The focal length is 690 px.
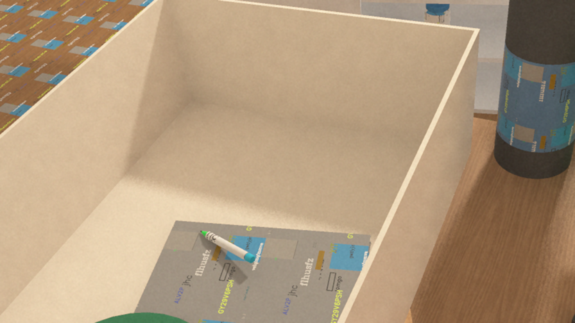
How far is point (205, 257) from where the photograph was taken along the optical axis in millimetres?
741

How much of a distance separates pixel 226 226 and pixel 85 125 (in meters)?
0.200

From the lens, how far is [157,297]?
0.707m

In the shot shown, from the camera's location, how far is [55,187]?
0.767 meters

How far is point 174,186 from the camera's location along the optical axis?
0.852 meters

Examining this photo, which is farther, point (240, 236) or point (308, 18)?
point (308, 18)

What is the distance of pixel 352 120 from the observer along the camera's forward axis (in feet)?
2.906

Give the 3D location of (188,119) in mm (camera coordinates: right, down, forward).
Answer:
(-136, -58, 956)

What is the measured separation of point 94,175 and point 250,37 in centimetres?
25.5

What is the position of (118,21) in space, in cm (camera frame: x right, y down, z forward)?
(-60.8, -50.4, 249.7)

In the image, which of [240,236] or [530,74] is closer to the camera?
[530,74]

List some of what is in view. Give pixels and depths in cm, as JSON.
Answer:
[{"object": "pen", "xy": [229, 247], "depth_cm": 73.0}]

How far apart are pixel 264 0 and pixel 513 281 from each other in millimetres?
1248

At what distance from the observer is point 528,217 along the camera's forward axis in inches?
29.63

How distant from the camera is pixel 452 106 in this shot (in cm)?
67.4

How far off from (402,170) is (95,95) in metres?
0.369

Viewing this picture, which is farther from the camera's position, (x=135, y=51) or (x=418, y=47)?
(x=135, y=51)

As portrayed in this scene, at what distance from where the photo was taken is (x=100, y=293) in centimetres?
73.5
